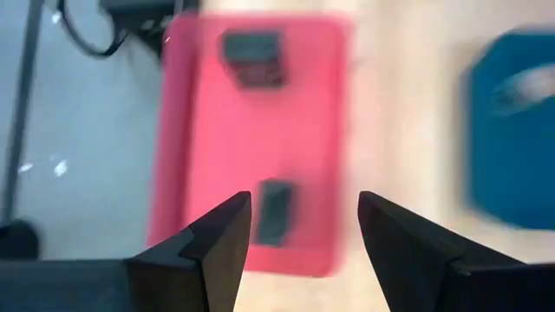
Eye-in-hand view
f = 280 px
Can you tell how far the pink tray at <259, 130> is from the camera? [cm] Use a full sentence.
The range from the camera to the pink tray at <259, 130> is 32.8 centimetres.
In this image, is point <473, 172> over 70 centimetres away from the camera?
No
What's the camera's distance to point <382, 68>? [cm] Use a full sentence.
In this image, the depth of point <382, 68> is roughly 32.5 centimetres.
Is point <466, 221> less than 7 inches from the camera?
No
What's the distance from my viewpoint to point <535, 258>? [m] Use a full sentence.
The range from the camera to point <535, 258> is 0.296 metres.
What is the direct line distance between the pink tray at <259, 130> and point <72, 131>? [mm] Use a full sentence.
distance from the pink tray at <259, 130> to point <72, 131> is roughly 1073 millimetres
